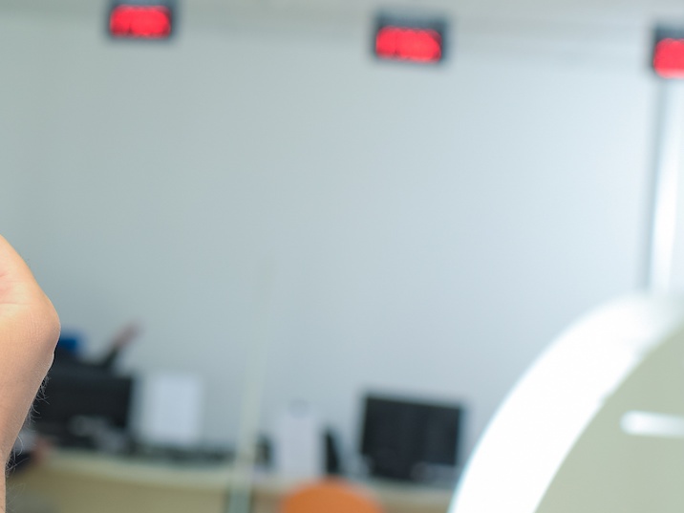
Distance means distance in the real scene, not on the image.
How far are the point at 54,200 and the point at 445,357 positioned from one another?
2634 mm

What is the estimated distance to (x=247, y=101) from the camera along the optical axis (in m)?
10.4

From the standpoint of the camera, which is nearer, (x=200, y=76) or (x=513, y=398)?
(x=513, y=398)

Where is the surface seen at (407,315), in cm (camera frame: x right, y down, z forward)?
(40, 37, 1042)

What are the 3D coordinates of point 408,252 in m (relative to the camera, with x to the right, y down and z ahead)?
(0.41, -0.03, 10.45)

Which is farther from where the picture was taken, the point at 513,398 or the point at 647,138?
the point at 647,138

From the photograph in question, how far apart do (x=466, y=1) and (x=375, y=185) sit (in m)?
1.87

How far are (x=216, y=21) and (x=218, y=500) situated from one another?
3517mm

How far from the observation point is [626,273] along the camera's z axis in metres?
10.5

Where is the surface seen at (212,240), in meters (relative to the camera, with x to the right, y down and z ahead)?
(-0.82, -0.10, 10.40)

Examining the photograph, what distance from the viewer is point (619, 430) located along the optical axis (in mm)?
4450

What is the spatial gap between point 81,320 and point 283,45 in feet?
7.11

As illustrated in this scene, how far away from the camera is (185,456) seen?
8.21 meters

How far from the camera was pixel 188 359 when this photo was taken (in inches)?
407

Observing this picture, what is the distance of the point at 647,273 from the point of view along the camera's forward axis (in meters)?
10.5

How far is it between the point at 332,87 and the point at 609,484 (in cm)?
629

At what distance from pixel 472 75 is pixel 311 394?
2231 millimetres

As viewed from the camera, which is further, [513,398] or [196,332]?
[196,332]

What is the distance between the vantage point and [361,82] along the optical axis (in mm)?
10462

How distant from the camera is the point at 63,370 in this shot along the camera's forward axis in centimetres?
847

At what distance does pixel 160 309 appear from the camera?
10.4 m
